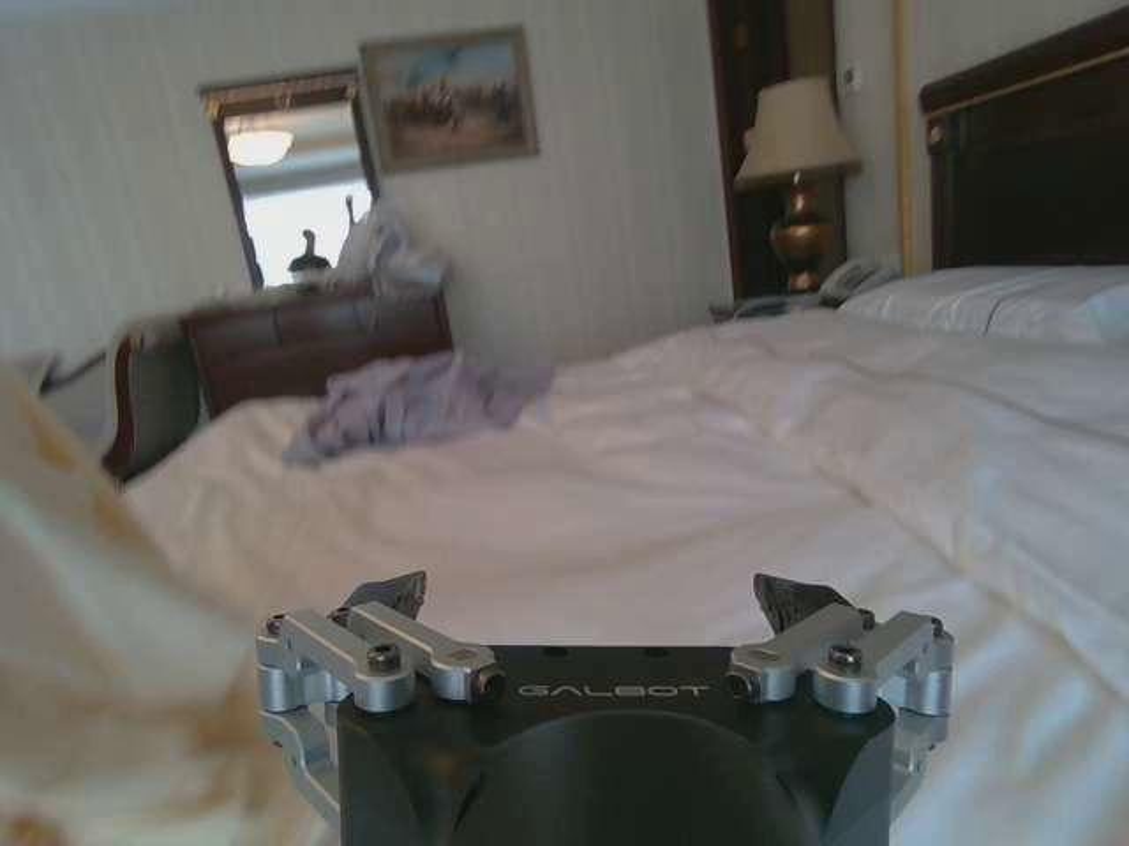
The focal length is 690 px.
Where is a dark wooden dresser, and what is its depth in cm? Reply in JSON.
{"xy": [265, 344], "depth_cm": 309.2}
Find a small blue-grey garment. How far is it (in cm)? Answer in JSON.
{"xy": [436, 397], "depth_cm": 128.0}
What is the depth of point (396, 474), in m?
1.025
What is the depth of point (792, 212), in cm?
249.6
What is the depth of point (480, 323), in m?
3.678
